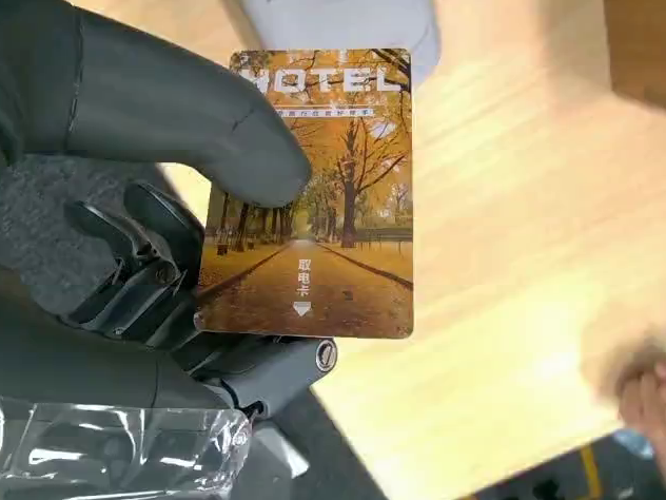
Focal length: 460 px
Any idea how far the point at x=348, y=167 is from the point at x=527, y=276? [centimeters] Just the number.
=> 31.9
Any idea how far the point at x=659, y=175 is from the point at x=645, y=333? [centimeters] Just the number.
=> 17.4
Any idea how far the point at x=584, y=211 is from the point at x=443, y=153? [centimeters] Just the number.
=> 14.0
what is distance of the point at x=348, y=167 to the camera
[centimeters] Just the number.
=> 12.3
How far is the point at x=364, y=205 from me, looking through this camera? [centimeters] Just the number.
=> 12.1
Compute the depth of the point at x=584, y=211 in camera coordinates. [centimeters] Just the number.
=> 37.6
